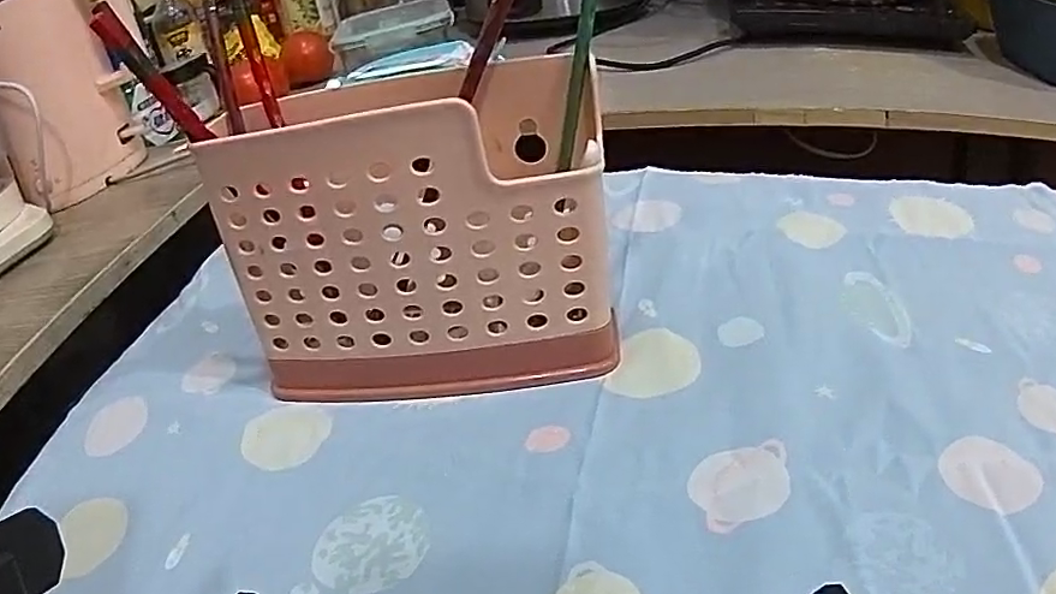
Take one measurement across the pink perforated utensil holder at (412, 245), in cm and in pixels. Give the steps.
True size ≈ 15.8 cm
Opposite edges: (389, 81), (434, 396)
Size in pixels = √((434 - 389)² + (396 - 81)²) = 318 px
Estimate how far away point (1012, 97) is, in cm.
55.5
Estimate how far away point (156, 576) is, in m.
0.30
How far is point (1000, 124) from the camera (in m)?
0.52
